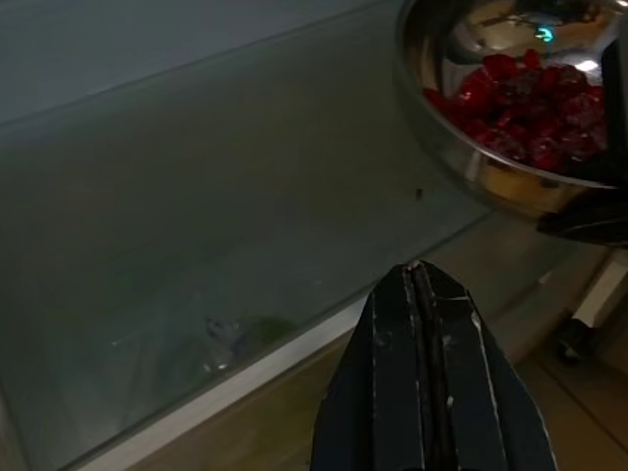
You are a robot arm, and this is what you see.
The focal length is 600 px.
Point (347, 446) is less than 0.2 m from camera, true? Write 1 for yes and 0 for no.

1

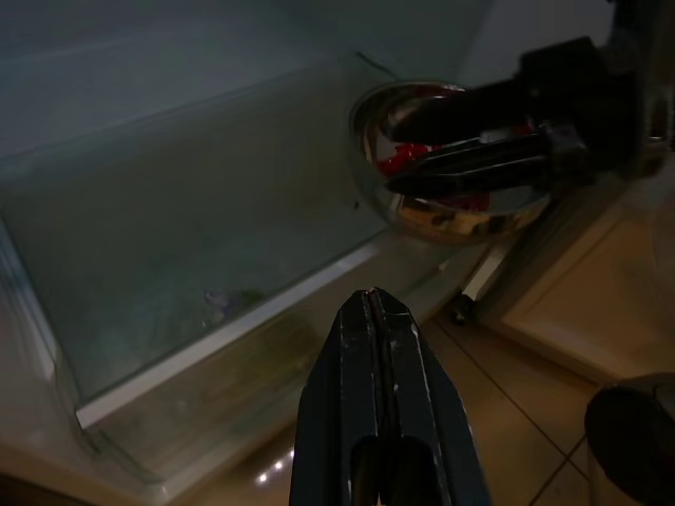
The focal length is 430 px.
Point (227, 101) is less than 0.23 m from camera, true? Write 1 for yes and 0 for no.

0

